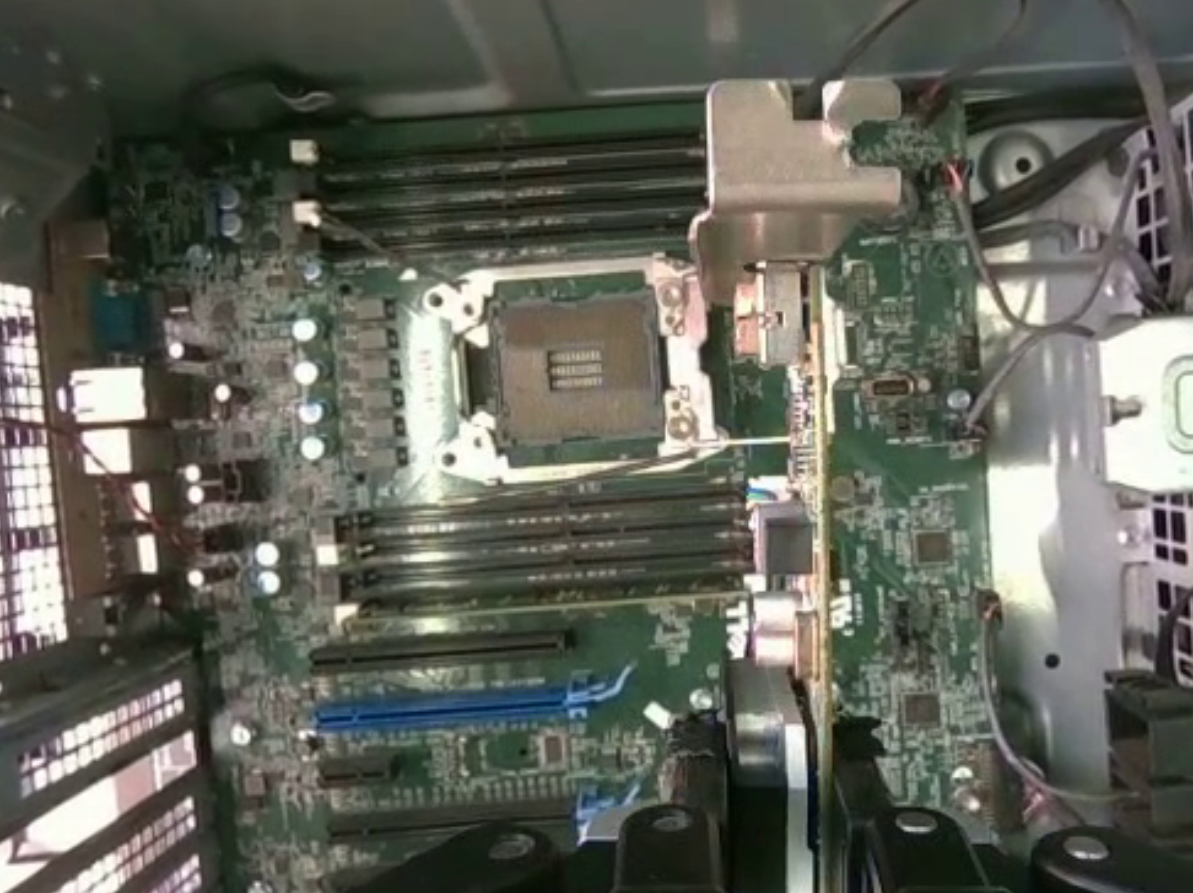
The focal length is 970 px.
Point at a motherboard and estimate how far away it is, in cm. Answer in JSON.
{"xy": [487, 472], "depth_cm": 34.0}
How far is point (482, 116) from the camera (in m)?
0.337
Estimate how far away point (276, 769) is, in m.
0.345
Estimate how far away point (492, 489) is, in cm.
34.0
